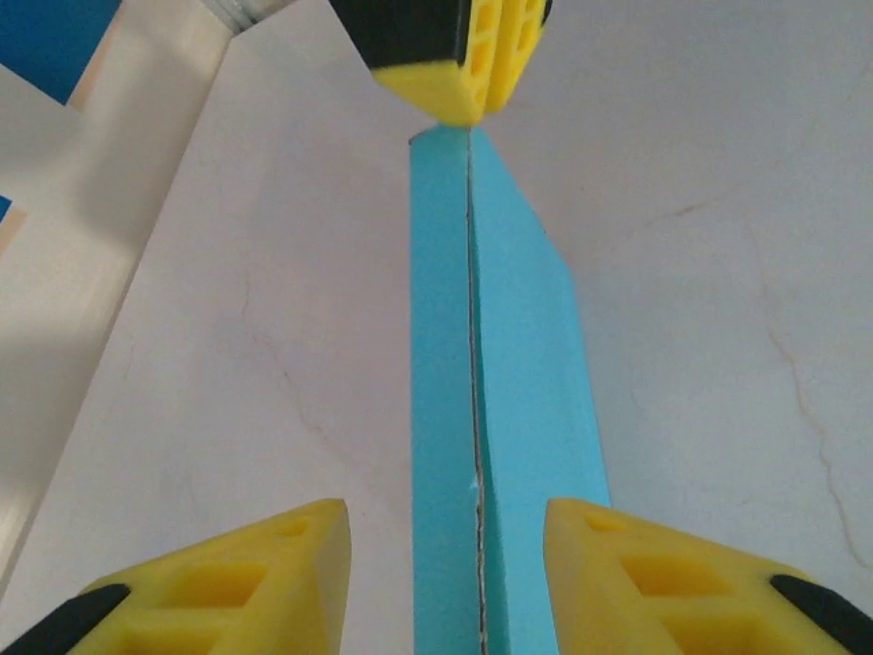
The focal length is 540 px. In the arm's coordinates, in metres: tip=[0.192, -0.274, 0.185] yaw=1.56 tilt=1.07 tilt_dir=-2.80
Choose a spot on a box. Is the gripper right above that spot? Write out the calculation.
Box: pixel (512, 411)
Going straight down, the gripper lands at: (667, 584)
Error right in the picture ≈ -0.014 m
Error up in the picture ≈ 0.044 m
Picture right, in the arm's axes = (cos(yaw), sin(yaw)) = (cos(1.56), sin(1.56)) = (0.011, 1.000)
Picture up, in the arm's axes = (-sin(yaw), cos(yaw)) = (-1.000, 0.011)
Move = error right * picture right + error up * picture up = -0.014 * (0.011, 1.000) + 0.044 * (-1.000, 0.011) = (-0.044, -0.014) m
Goal = tip + move = (0.192, -0.274) + (-0.044, -0.014) = (0.148, -0.288) m
Distance to move = sqrt((-0.044)^2 + (-0.014)^2) = 0.046 m
Lined up (within 0.02 m)? 0.046 >= 0.02, so no
